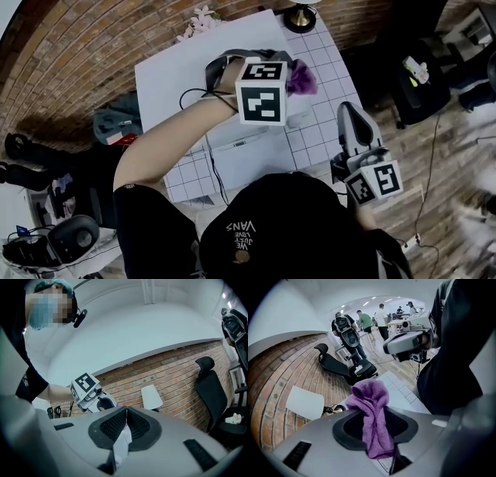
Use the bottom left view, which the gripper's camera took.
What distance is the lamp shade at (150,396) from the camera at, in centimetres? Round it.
41

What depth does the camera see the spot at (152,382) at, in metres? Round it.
0.57

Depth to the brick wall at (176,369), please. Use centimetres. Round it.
53

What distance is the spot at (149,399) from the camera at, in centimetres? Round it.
41

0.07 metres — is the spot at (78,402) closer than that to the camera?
no

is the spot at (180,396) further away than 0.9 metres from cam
no

